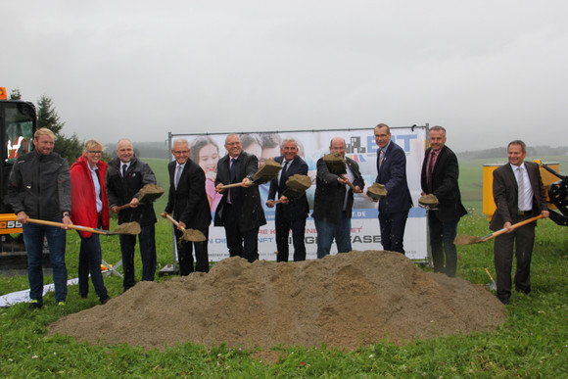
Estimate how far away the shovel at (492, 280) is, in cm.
661.3
